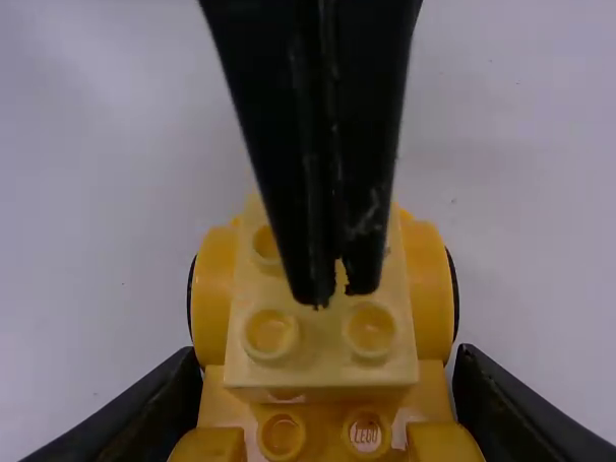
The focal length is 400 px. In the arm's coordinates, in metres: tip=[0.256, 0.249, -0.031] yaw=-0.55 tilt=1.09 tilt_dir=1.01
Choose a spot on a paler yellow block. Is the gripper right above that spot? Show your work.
Paler yellow block: pixel (317, 353)
Spot straight below the gripper: (329, 369)
Gap right in the picture ≈ -0.002 m
Gap up in the picture ≈ -0.006 m (measured parallel to the ground, though from here the point appears above the landing spot)
Picture right, in the arm's axes = (cos(yaw), sin(yaw)) = (cos(-0.55), sin(-0.55)) = (0.853, -0.523)
Picture up, in the arm's axes = (-sin(yaw), cos(yaw)) = (0.523, 0.853)
Move = gap right × picture right + gap up × picture up = -0.002 × (0.853, -0.523) + (-0.006) × (0.523, 0.853) = (-0.005, -0.004) m
Goal = tip + move = (0.256, 0.249) + (-0.005, -0.004) = (0.251, 0.245) m
Distance to move = √((-0.005)² + (-0.004)²) = 0.006 m
Lined up (within 0.02 m)? 0.006 < 0.02, so yes
